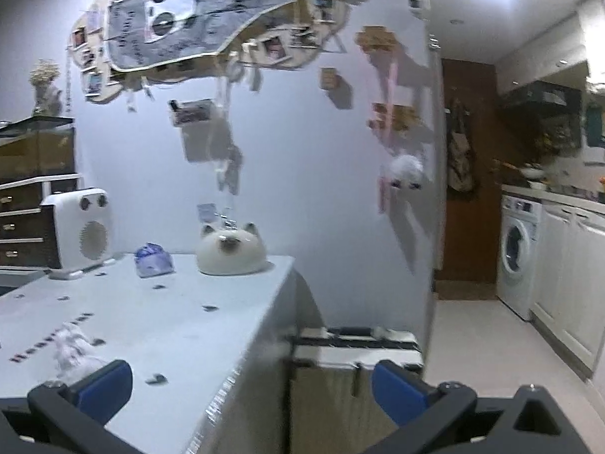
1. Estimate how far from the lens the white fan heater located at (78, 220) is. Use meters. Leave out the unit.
0.924
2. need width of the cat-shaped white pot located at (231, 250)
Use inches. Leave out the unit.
6.4
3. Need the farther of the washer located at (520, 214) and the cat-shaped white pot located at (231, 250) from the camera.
washer
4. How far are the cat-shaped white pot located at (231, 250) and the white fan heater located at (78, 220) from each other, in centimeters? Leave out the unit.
43.5
